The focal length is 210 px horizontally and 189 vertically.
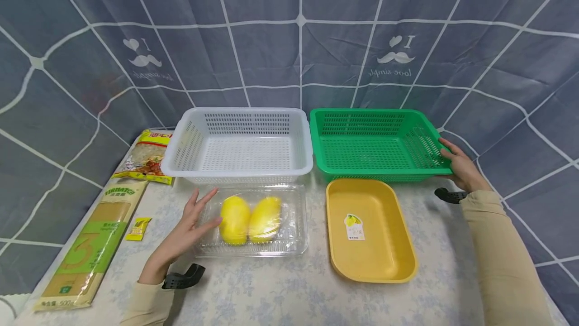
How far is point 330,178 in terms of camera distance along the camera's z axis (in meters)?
0.589

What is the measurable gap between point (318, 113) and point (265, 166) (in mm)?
233

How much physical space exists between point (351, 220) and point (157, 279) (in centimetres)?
39.7

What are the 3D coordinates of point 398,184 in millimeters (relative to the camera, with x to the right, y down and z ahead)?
(300, 68, 604)

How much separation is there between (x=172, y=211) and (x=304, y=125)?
0.414 m

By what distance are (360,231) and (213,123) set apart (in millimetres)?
529

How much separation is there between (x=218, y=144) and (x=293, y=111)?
0.257 meters

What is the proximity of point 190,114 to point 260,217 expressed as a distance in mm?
378

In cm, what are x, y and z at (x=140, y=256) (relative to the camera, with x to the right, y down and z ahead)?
(-31.9, 21.9, 45.0)

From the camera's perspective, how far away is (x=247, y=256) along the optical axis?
451 mm

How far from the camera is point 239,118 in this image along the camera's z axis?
64.2 centimetres

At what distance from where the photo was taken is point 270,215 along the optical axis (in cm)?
45.7

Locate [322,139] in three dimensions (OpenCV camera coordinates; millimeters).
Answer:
(99, -84, 689)

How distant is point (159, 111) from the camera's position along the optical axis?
0.674m

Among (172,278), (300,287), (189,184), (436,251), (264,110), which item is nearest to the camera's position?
(172,278)

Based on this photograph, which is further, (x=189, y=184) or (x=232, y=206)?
(x=189, y=184)

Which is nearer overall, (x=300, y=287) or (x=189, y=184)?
(x=300, y=287)

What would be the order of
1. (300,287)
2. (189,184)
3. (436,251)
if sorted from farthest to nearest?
(189,184) > (436,251) > (300,287)

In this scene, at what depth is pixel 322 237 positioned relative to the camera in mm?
488

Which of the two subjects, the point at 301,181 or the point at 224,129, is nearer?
the point at 301,181

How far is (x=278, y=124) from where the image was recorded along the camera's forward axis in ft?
2.176

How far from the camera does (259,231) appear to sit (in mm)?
452

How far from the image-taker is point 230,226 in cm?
45.4
